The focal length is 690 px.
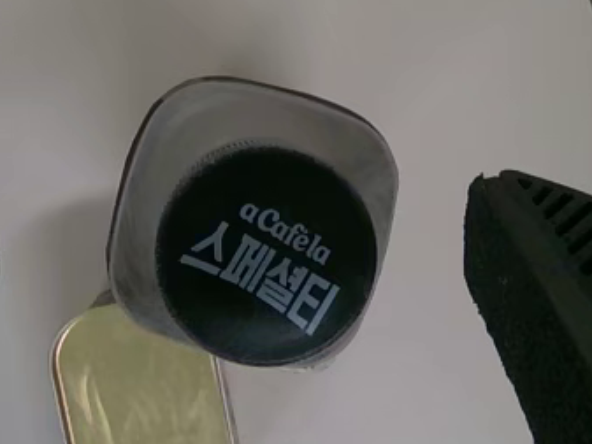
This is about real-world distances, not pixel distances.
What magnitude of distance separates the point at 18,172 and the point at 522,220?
0.740ft

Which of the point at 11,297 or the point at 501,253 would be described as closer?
the point at 501,253

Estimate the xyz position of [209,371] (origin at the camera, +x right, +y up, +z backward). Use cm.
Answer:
(-2.9, -5.0, -24.1)

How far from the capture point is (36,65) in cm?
26.8

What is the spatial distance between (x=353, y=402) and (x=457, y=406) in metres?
0.04

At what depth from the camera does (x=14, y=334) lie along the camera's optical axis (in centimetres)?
28.0

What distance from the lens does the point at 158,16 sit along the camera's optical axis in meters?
0.27

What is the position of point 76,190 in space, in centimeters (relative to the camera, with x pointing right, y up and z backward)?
(-8.8, 1.3, -27.6)

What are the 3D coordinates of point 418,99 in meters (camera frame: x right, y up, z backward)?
(0.051, 0.052, -0.286)

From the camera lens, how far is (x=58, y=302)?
28.1cm

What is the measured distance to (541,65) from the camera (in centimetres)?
29.0

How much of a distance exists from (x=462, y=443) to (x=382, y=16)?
18.3 centimetres

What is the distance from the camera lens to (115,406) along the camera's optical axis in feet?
0.79

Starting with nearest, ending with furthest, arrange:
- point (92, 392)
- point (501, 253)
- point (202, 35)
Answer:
1. point (501, 253)
2. point (92, 392)
3. point (202, 35)

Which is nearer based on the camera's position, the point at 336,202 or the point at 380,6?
the point at 336,202

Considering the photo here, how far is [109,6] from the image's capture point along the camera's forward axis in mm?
268

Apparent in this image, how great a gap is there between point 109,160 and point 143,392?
3.64 inches

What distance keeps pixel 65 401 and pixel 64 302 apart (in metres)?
0.05

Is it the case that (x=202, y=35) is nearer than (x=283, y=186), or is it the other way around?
(x=283, y=186)

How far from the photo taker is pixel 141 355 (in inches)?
9.39

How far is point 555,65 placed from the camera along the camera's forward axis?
290 mm

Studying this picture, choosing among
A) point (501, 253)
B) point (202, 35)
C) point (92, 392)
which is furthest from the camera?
point (202, 35)

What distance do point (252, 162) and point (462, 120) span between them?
0.19 meters
